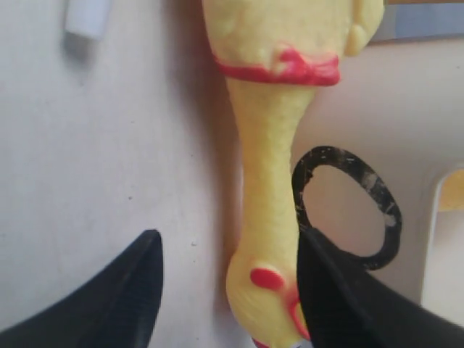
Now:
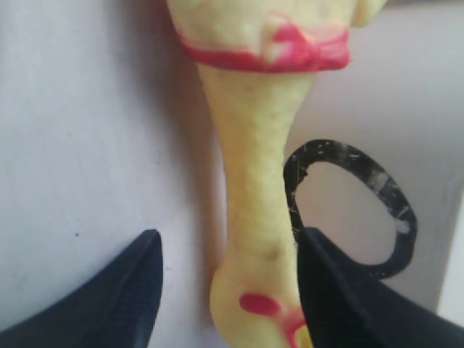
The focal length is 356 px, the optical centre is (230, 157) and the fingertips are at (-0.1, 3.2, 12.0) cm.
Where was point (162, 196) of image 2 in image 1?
[192, 182]
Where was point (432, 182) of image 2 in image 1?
[412, 180]
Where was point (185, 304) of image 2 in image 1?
[206, 279]
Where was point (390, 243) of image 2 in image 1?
[380, 235]
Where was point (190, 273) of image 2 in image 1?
[211, 251]
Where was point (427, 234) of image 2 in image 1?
[409, 227]
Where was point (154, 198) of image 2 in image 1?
[186, 182]
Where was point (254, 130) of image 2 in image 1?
[266, 129]
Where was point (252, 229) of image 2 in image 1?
[263, 212]
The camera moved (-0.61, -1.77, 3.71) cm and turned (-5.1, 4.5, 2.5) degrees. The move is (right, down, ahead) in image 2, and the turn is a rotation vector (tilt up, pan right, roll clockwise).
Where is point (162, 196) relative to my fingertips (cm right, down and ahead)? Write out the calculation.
Same point in image 1: (192, 182)
Lens distortion: small
Corrected for the turn = (192, 182) rotated by (5.1, -4.5, -2.5) degrees = (164, 153)
Parallax in y = 153 - 196 = -43 px
Pixels from centre = 153 - 157 = -4 px
Depth = (focal length * move down - pixels from centre * move ahead) / parallax = (356 * (-1.77) - (-4) * 3.71) / (-43) = (-630.12 - (-14.84)) / (-43) = -615.28 / (-43) = 14.3 cm
Right of the camera = (x - centre x) * depth / focal length = (162 - 230) * 14.3 / 356 = -2.7 cm
Down from the camera = (y - centre y) * depth / focal length = (196 - 157) * 14.3 / 356 = 1.6 cm
From the fingertips = (right, down, depth) - fingertips = (-2.7, 1.6, 14.3) - (-0.1, 3.2, 12.0) = (-2.6, -1.6, 2.3) cm
Between the fingers? no
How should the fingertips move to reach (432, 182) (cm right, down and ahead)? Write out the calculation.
Same point in image 1: (412, 180)
Lens distortion: small
Corrected for the turn = (412, 180) rotated by (5.1, -4.5, -2.5) degrees = (378, 141)
Parallax in x = 378 - 432 = -54 px
Pixels from centre = 378 - 230 = 148 px
Depth = (focal length * move right - pixels from centre * move ahead) / parallax = (356 * (-0.61) - 148 * 3.71) / (-54) = (-217.16 - 549.08) / (-54) = -766.24 / (-54) = 14.2 cm
Right of the camera: about 7.9 cm
Down from the camera: about 1.0 cm
From the fingertips = (right, down, depth) - fingertips = (7.9, 1.0, 14.2) - (-0.1, 3.2, 12.0) = (8.0, -2.2, 2.2) cm
Between the fingers? no
